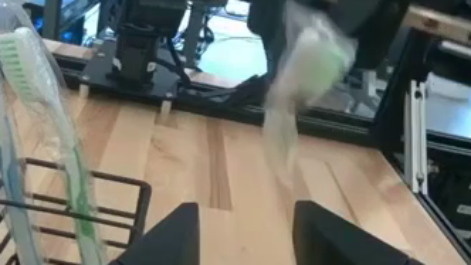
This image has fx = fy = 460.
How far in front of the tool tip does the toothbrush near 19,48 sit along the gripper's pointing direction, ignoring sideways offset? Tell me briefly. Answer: About 7.4 cm.
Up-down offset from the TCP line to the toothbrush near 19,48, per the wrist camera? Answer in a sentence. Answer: Moving 2.9 cm up aligns it.
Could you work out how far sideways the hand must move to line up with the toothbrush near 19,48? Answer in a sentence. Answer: It comes to 8.1 cm to the left.
